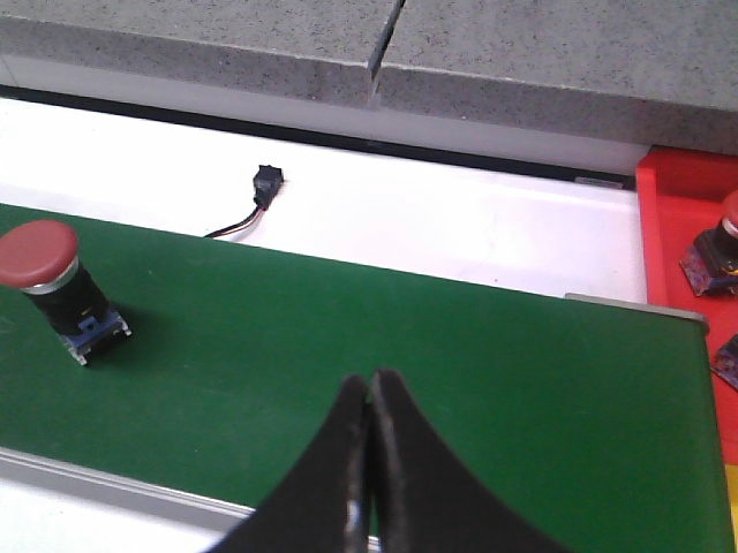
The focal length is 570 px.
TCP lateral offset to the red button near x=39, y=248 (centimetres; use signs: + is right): -14.3
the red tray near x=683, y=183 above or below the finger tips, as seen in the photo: above
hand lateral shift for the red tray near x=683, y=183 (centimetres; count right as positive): +24.5
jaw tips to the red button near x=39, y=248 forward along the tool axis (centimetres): 13.2
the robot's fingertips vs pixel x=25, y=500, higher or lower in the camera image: higher
